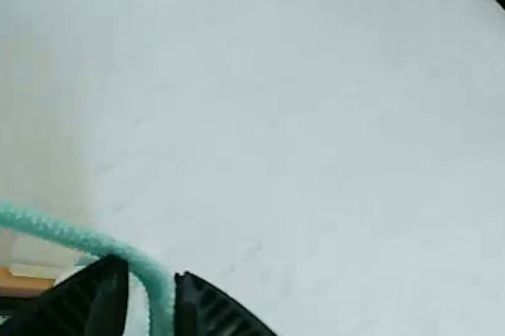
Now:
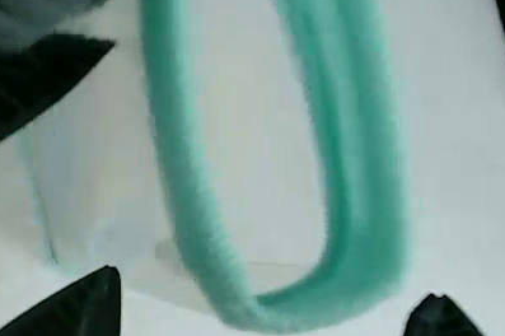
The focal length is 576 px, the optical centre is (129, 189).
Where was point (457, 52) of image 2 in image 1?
out of view
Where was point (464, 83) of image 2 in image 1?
out of view
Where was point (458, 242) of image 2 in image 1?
out of view
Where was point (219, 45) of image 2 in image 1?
out of view
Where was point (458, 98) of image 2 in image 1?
out of view
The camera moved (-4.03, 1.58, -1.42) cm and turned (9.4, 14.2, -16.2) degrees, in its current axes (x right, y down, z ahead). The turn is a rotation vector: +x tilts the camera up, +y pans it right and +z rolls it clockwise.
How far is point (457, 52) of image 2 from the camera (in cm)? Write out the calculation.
Same point in image 1: out of view, so can't triangulate
Estimated depth ≈ 36.9 cm
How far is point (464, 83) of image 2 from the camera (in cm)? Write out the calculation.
Same point in image 1: out of view, so can't triangulate
Estimated depth ≈ 36.9 cm
